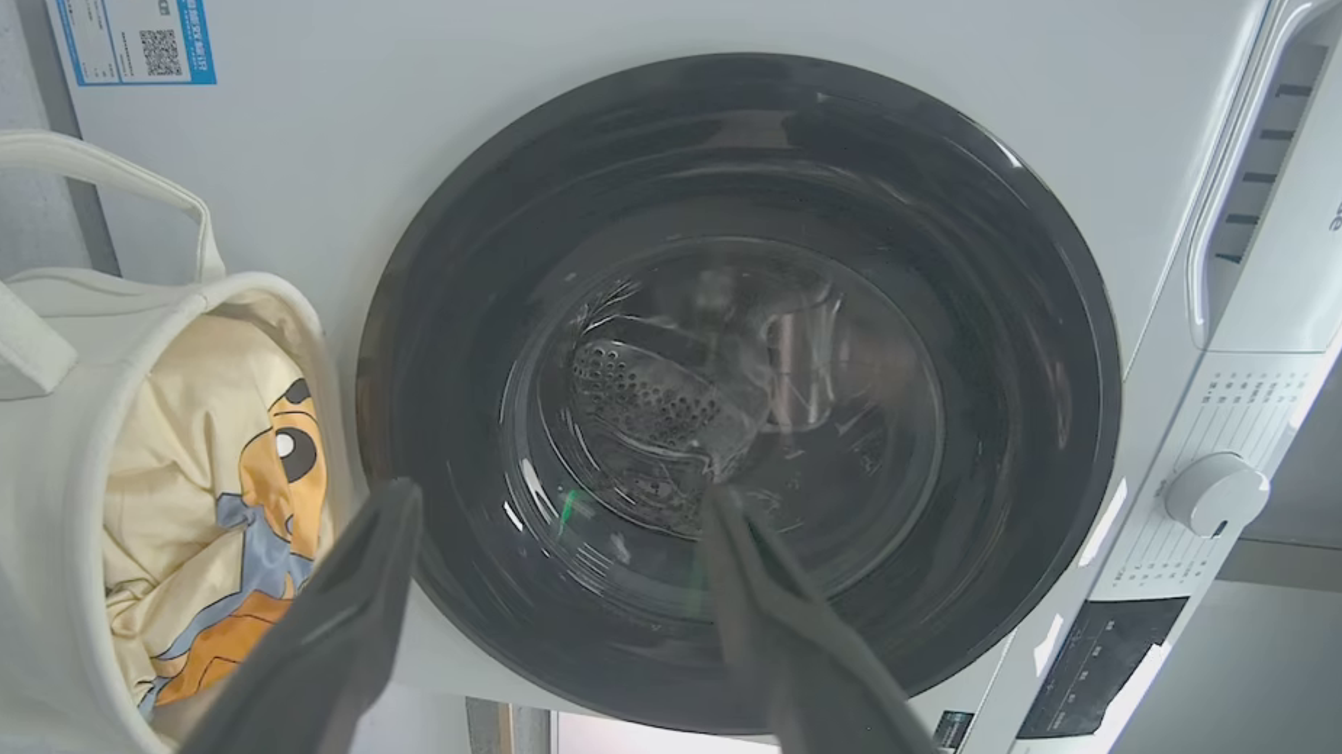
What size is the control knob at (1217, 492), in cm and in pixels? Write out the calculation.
Actual size ≈ 5.5 cm
Edge pixels: (1188, 528), (1245, 461)
Size in pixels = √((1245 − 1188)² + (528 − 461)²) = 88 px
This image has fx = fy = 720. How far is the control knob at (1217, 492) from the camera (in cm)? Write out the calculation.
Depth = focal length × actual size ÷ size in pixels = 720 × 5.5 ÷ 88 = 45.0 cm
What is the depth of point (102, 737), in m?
0.38
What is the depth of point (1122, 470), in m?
0.47
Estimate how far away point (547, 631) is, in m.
0.58
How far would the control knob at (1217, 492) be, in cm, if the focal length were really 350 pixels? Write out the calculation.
Depth = focal length × actual size ÷ size in pixels = 350 × 5.5 ÷ 88 = 21.9 cm
